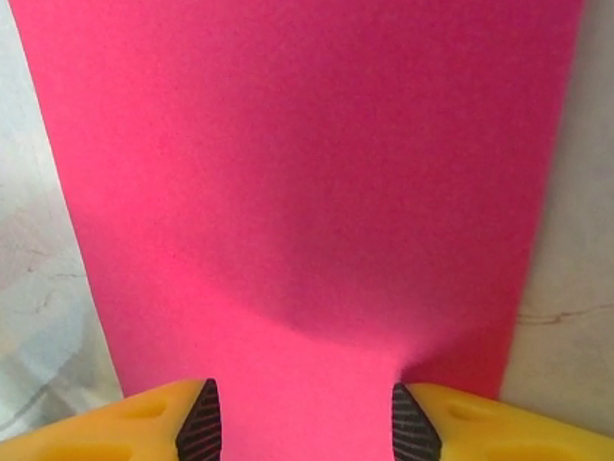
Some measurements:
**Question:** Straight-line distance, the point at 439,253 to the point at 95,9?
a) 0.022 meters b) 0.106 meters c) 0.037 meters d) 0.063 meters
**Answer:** d

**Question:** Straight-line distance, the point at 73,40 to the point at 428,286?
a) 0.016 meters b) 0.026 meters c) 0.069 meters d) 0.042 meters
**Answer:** c

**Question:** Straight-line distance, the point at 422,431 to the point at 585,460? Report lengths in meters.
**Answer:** 0.020 meters

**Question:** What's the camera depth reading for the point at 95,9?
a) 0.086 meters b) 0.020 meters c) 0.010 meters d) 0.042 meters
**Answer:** a

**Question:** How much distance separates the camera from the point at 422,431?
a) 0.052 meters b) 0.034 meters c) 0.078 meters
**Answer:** c

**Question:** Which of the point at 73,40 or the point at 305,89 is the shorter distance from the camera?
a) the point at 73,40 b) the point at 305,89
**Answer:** b

